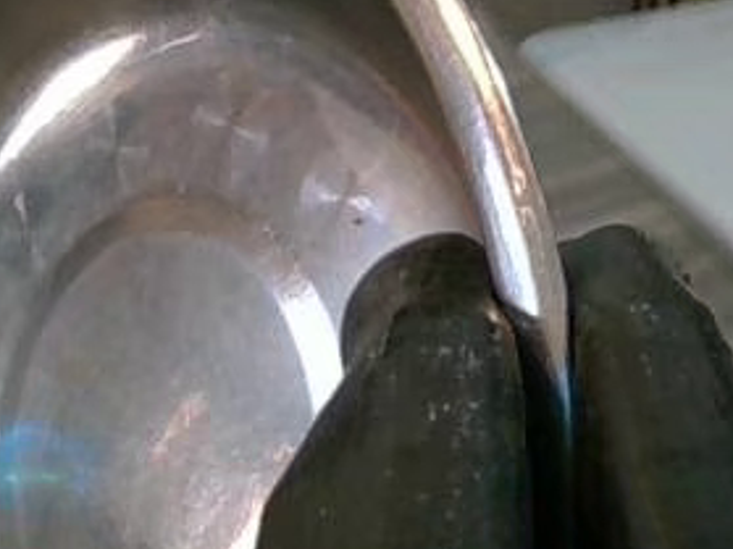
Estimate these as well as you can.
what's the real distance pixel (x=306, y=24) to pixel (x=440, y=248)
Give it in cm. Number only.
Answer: 6.1
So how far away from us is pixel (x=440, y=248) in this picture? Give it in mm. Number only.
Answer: 87
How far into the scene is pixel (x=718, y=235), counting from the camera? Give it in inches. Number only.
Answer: 13.7
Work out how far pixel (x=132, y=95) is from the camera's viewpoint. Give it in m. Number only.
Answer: 0.164
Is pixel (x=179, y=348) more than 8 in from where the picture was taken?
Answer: no
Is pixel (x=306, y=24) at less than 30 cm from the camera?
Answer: yes
